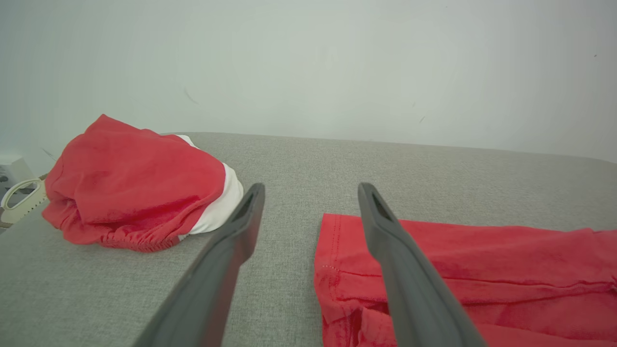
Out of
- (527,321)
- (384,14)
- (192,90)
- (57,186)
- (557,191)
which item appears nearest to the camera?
(527,321)

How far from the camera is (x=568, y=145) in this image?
59.0cm

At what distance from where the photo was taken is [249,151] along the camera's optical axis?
35.6cm

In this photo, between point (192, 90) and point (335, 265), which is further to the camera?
point (192, 90)

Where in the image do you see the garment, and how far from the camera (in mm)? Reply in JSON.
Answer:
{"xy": [506, 260], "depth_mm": 174}

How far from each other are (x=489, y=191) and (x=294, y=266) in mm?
265

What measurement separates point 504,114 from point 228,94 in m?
0.663

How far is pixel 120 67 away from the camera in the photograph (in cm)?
50.8

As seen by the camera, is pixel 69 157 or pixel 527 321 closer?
pixel 527 321

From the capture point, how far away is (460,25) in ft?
1.519

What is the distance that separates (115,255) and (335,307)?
0.188m

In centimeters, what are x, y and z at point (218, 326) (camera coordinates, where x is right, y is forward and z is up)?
(-2.4, 6.2, -4.3)

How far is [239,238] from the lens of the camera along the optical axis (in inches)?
3.01

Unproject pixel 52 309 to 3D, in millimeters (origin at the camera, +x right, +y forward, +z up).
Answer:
(-184, 156, -104)

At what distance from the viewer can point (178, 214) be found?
0.194 m

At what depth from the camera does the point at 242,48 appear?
0.490 m

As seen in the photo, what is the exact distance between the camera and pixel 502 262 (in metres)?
0.173

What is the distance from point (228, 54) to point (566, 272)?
0.590 m
